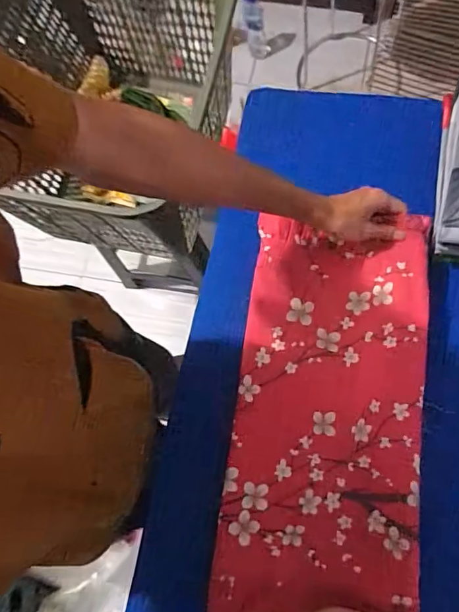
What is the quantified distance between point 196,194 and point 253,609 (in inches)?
17.78

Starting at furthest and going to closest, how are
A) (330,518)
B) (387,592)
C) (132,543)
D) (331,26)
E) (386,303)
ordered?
(331,26) > (132,543) > (386,303) > (330,518) > (387,592)

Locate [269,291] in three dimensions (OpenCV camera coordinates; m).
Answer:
(0.066, -0.014, 0.606)

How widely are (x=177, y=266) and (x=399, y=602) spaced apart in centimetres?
107.3

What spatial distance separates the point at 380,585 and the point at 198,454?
27.7 centimetres

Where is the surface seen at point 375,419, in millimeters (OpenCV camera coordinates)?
(188, 144, 516)

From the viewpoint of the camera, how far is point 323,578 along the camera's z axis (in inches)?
18.74

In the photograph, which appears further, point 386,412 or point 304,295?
point 304,295

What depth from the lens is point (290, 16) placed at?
1.660 meters

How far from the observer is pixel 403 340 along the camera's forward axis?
1.739 ft

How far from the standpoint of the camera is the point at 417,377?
51.0 cm

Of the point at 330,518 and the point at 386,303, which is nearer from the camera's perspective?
the point at 330,518

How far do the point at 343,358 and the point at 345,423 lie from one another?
84mm

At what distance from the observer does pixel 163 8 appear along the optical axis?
3.326ft

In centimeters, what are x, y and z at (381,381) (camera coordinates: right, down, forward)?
(20.0, 9.9, 53.1)

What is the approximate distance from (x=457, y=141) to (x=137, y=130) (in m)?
0.397

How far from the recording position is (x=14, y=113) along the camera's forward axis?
316 millimetres

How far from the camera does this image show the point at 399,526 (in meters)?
0.456

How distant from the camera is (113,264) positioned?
57.74 inches

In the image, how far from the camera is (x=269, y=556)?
0.504 m

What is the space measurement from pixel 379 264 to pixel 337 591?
401 millimetres

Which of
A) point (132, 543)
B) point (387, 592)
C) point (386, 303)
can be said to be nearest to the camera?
point (387, 592)
